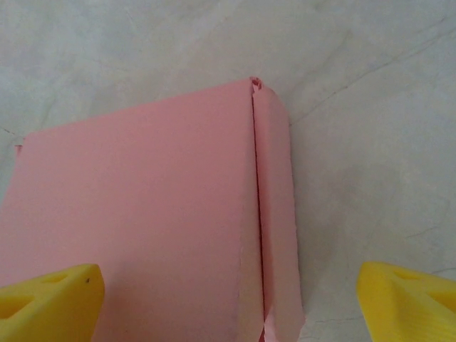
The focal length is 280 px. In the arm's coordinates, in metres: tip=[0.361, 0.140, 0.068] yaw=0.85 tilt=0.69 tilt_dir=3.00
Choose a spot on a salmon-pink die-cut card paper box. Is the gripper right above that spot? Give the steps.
Salmon-pink die-cut card paper box: at (168, 192)
Going straight down, the gripper lands at: (229, 277)
Offset right in the image ≈ -0.029 m
Offset up in the image ≈ 0.029 m
Image right, in the arm's axes = (cos(yaw), sin(yaw)) = (cos(0.85), sin(0.85)) = (0.660, 0.751)
Image up, in the arm's axes = (-sin(yaw), cos(yaw)) = (-0.751, 0.660)
Move = offset right × image right + offset up × image up = -0.029 × (0.660, 0.751) + 0.029 × (-0.751, 0.660) = (-0.041, -0.003) m
Target = tip + move = (0.361, 0.140) + (-0.041, -0.003) = (0.320, 0.137) m
Distance to move = √((-0.041)² + (-0.003)²) = 0.041 m
Lined up (within 0.02 m)? 0.041 ≥ 0.02, so no
